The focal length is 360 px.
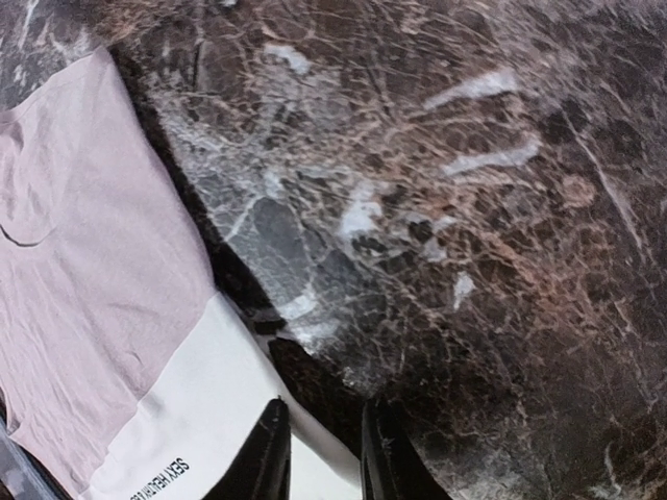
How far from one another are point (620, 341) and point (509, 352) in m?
0.031

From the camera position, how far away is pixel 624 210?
0.206ft

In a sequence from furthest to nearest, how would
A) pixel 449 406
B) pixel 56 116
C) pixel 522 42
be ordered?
pixel 56 116, pixel 449 406, pixel 522 42

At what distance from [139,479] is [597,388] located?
210 mm

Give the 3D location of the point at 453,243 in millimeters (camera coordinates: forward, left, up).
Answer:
(79, -30, 2)

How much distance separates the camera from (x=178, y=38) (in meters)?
0.097

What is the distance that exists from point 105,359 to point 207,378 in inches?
2.59

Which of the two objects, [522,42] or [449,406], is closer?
[522,42]

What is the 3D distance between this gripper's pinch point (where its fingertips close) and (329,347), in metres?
0.025

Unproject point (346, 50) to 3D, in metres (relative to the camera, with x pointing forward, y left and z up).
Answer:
(0.080, -0.006, 0.050)

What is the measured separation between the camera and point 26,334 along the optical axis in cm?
17.2

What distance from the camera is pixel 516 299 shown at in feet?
0.249

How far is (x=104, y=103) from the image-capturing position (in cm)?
11.3

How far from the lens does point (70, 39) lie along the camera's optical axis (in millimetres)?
119

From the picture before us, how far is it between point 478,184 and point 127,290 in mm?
123

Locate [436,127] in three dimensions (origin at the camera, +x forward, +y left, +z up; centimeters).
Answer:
(7.6, -2.6, 2.8)

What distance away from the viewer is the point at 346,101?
0.271ft

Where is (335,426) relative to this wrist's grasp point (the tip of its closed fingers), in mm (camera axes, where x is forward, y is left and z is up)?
(5, -3, -1)

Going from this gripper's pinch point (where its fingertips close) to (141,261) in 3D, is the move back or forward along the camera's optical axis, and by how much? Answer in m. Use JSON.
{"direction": "forward", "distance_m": 0.022}

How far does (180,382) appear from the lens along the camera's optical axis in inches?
4.67

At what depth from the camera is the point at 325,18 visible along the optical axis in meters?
0.080

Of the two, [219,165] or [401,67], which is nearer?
[401,67]

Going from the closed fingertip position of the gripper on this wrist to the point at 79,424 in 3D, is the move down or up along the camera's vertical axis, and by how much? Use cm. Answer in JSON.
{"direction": "down", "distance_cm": 5.2}

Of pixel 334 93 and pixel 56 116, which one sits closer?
pixel 334 93

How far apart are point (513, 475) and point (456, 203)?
0.082 m

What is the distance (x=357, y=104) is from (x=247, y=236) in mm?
47

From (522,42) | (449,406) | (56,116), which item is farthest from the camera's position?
(56,116)
